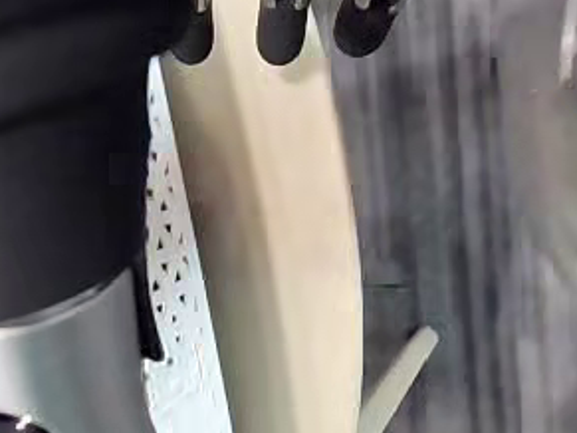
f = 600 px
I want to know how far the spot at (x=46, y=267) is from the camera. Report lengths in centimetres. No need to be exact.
5 centimetres
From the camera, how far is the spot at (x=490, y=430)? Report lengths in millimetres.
634 millimetres
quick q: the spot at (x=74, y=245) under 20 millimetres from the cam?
No
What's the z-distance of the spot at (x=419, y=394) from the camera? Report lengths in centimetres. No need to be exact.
65 centimetres
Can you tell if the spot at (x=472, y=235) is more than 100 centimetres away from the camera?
No
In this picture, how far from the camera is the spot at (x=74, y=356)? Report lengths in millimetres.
59 millimetres
